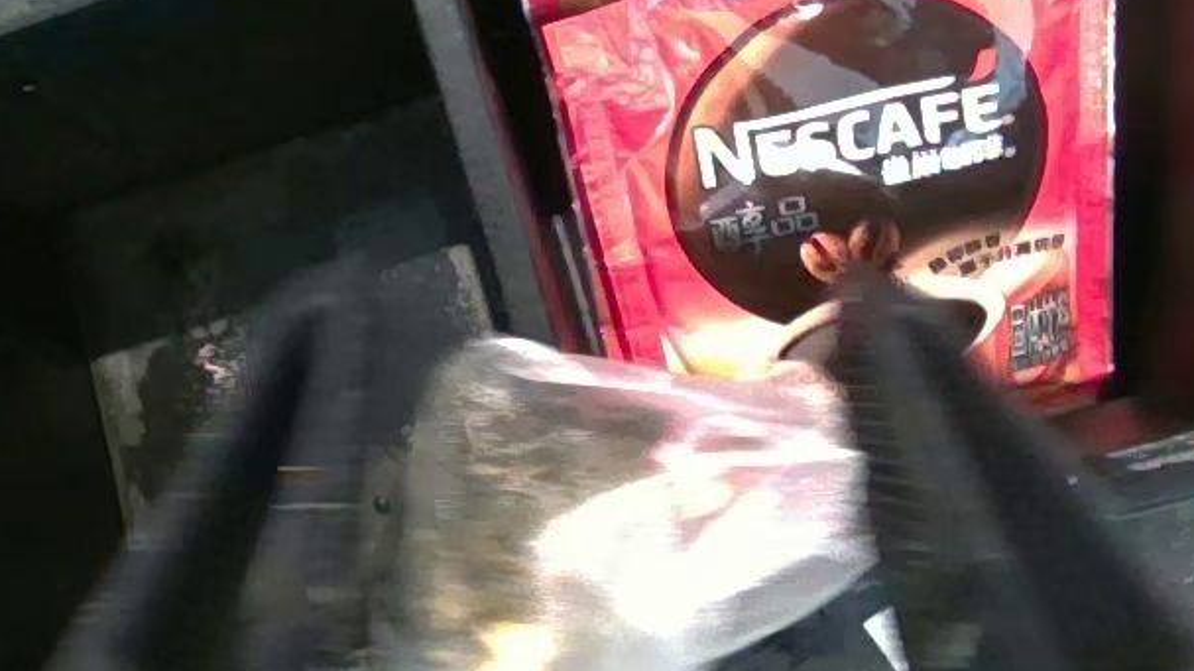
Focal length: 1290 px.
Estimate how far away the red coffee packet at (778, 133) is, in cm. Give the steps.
Real size ≈ 6.5 cm
Opposite edges: (567, 130), (1110, 140)
Apparent size = sqrt((1110 - 567)^2 + (140 - 130)^2) = 543 px
Depth = focal length * real size / apparent size = 1290 * 6.5 / 543 = 15.4 cm
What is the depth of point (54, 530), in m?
0.178
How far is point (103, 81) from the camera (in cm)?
15.0
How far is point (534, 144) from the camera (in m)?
0.161
